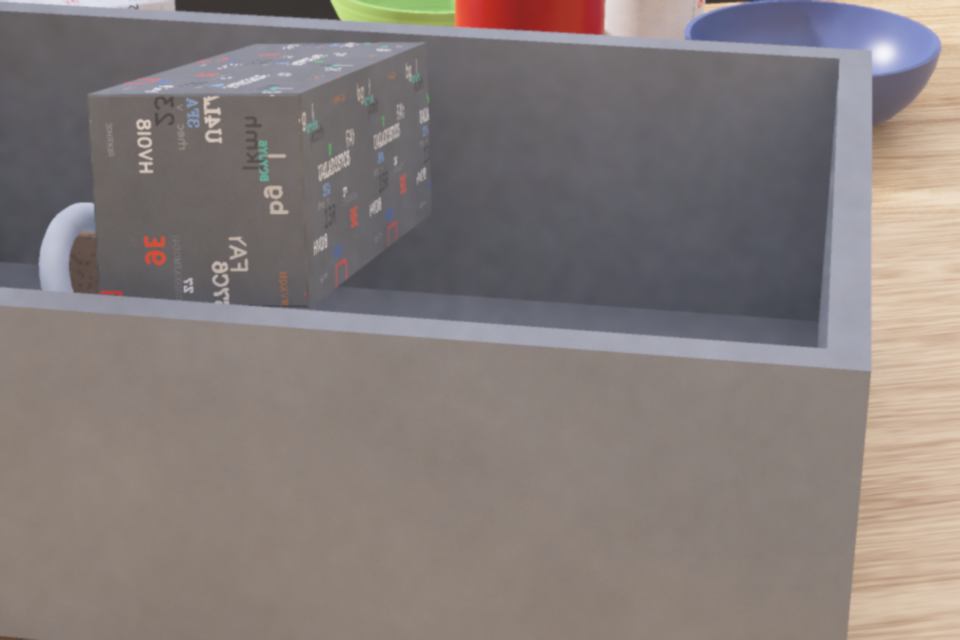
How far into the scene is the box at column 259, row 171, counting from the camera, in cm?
Somewhere near 71.0 cm.
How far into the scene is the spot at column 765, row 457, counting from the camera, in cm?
Somewhere near 67.4 cm.
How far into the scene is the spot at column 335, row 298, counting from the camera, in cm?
Somewhere near 98.3 cm.
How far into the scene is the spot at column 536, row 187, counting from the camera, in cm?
Somewhere near 96.0 cm.
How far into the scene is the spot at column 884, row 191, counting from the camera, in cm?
Somewhere near 111.5 cm.
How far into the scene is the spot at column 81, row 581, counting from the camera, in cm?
Somewhere near 73.1 cm.
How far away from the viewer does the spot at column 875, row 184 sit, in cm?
Somewhere near 112.4 cm.
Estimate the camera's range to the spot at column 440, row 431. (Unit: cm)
It's 68.8 cm away.
